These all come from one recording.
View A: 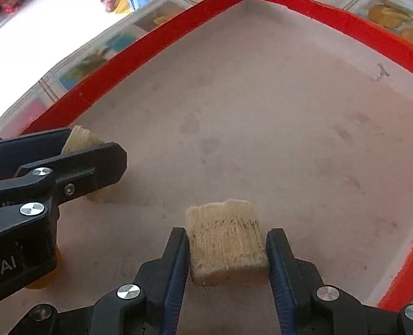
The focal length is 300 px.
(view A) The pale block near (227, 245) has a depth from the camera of 0.10 m.
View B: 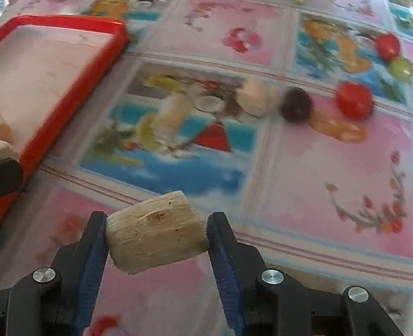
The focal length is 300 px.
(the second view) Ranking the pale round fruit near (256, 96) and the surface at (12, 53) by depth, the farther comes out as the surface at (12, 53).
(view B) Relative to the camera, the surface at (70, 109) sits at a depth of 0.22 m.
